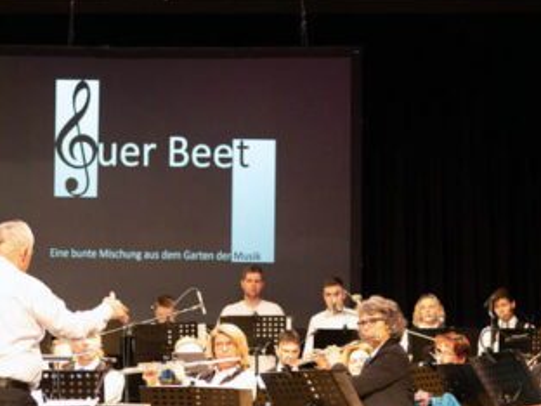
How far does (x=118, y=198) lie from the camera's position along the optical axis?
1133 cm

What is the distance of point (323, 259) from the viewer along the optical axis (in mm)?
11316

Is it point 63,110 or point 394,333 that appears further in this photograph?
point 63,110

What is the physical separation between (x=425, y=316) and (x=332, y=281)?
82 centimetres

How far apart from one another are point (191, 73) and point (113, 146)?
90 centimetres

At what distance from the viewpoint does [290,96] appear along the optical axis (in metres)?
11.5

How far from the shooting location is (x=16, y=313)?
18.2ft

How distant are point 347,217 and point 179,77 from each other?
1.83 meters

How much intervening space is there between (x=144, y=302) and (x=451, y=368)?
15.5 feet

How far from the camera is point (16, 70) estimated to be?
447 inches

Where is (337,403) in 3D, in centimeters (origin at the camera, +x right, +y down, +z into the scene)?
(31, 93, 644)

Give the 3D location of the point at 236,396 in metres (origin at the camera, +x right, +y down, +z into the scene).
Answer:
(-0.16, 0.92, 6.51)

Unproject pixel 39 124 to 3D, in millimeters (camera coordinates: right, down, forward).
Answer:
(-1907, -653, 11335)

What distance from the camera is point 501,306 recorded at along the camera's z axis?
10.4 meters

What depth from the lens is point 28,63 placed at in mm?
11341

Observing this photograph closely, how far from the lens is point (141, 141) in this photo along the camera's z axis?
11.5m

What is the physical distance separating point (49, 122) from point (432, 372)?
513 cm

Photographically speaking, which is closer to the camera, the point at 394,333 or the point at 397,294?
the point at 394,333

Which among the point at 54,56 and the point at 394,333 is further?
the point at 54,56

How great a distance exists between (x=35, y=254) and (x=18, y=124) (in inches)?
43.4

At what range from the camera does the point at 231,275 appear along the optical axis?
11275mm
